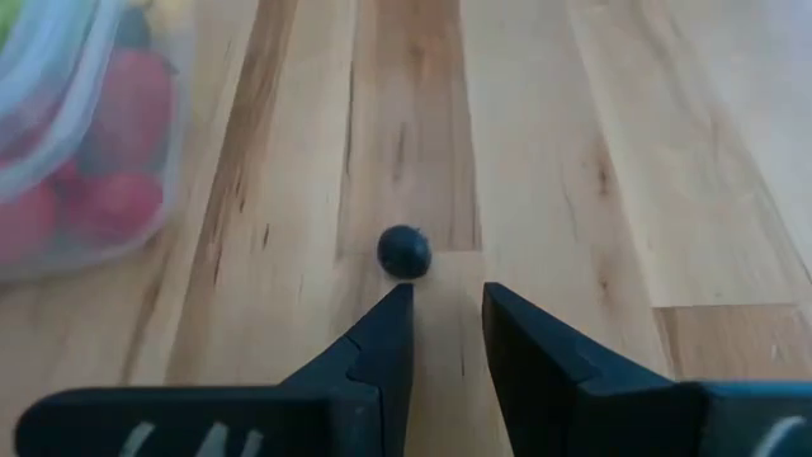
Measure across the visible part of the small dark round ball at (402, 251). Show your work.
Real size ≈ 1.6 cm
Endpoints: (377, 251), (430, 251)
Size in pixels = 430 - 377 = 53 px
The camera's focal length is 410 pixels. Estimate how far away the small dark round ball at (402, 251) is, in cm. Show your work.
Distance = focal length * real size / size in pixels = 410 * 1.6 / 53 = 12.4 cm
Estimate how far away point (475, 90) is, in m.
0.160
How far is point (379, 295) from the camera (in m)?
0.123
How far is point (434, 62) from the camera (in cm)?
16.8
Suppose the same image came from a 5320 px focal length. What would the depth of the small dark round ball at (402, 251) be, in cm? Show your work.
Distance = focal length * real size / size in pixels = 5320 * 1.6 / 53 = 160.6 cm
